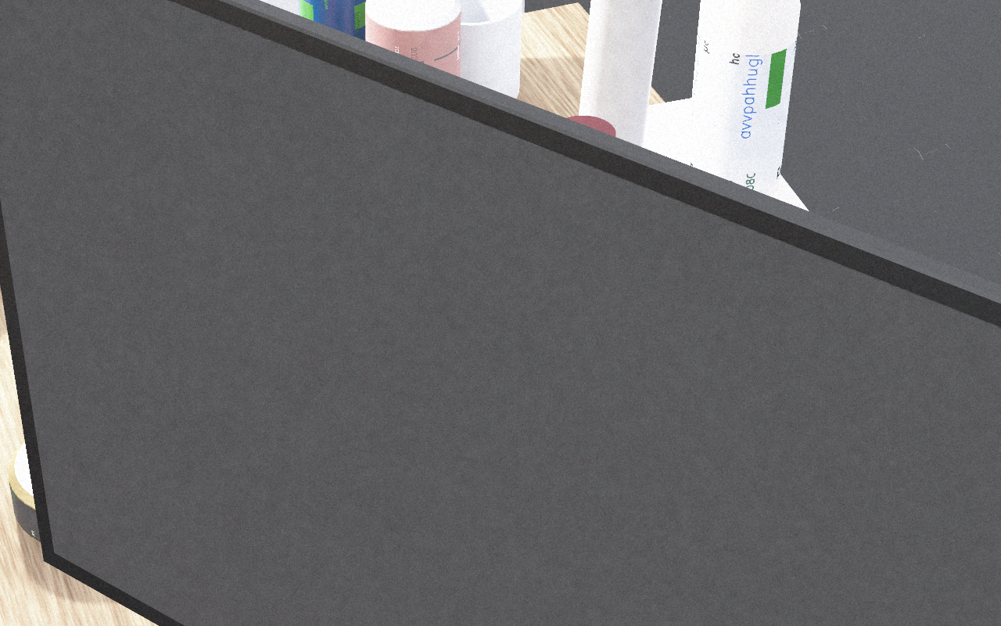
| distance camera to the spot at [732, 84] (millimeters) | 1424 |
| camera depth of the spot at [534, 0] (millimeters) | 3419 |
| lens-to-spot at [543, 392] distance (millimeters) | 745 |
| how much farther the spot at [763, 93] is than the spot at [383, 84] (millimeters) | 715 |
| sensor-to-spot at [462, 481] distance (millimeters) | 798 |
